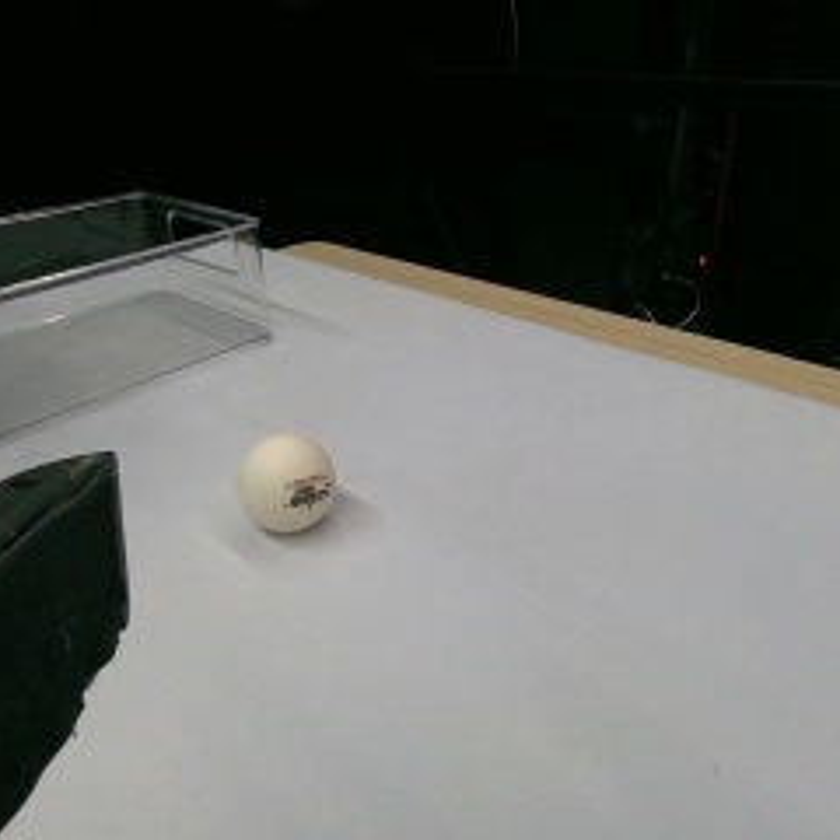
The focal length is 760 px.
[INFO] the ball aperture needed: 4 cm.
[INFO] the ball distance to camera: 29 cm.
